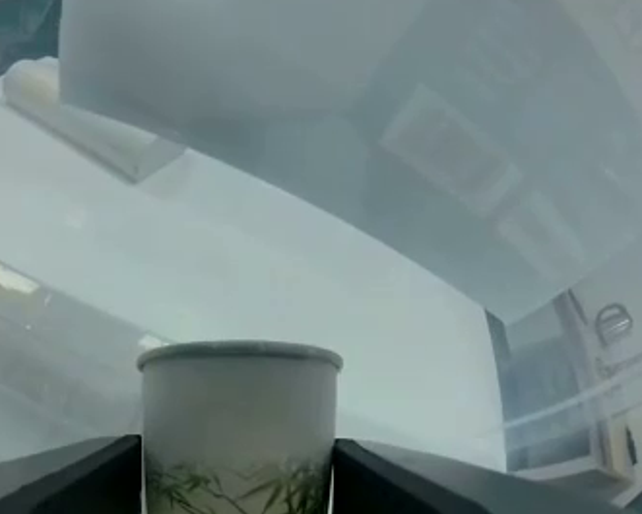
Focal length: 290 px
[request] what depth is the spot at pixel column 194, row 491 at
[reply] About 6.4cm
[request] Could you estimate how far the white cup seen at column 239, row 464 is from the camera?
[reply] About 6.9cm
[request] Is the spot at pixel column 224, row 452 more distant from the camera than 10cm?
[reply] No
